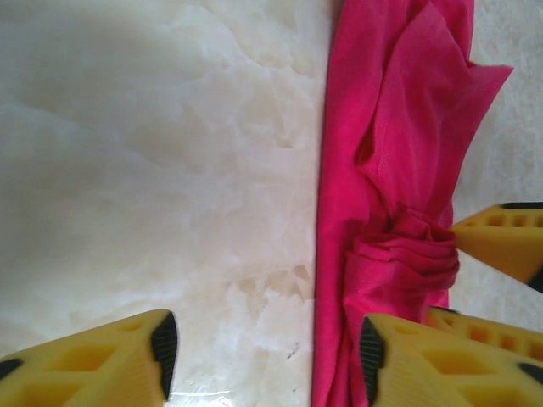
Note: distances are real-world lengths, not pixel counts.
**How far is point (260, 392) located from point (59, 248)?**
Around 0.115 m.

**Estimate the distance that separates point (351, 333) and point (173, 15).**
Around 0.178 m.

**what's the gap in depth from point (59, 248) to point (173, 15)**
Around 0.028 m.

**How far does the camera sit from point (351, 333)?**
Around 0.182 m.

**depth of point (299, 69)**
Around 0.188 m.

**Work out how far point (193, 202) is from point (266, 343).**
Around 0.081 m.

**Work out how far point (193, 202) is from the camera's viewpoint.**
Around 0.144 m.

